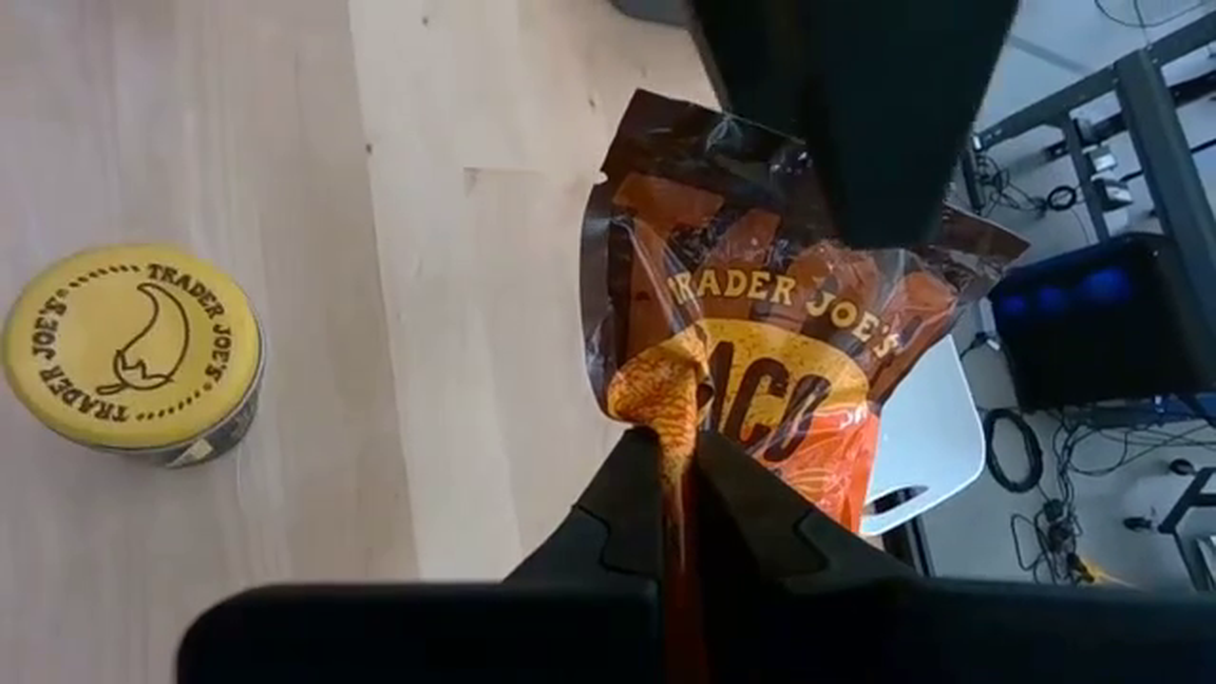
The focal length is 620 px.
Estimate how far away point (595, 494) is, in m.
0.077
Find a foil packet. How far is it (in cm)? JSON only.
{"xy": [760, 390], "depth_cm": 10.5}
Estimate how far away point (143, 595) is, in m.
0.212
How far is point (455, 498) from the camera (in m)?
0.273
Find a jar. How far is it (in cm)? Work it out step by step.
Pixel: (130, 354)
Endpoints: (109, 448), (160, 246)
Apparent span = sqrt((160 - 109)**2 + (448 - 246)**2) = 208 px
Actual span ~ 4.8 cm
Depth = focal length * actual span / apparent span = 620 * 4.8 / 208 = 14.3 cm
